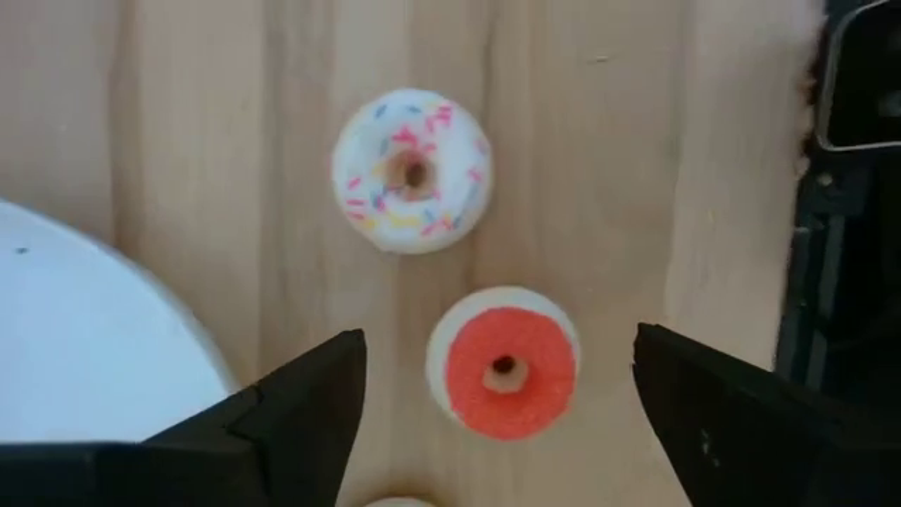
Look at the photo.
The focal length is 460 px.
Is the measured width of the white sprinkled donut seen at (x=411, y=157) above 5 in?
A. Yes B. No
B. No

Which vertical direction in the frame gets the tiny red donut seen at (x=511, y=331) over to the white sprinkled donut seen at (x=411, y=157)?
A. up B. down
A. up

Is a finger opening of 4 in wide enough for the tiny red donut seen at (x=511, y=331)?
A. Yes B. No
A. Yes

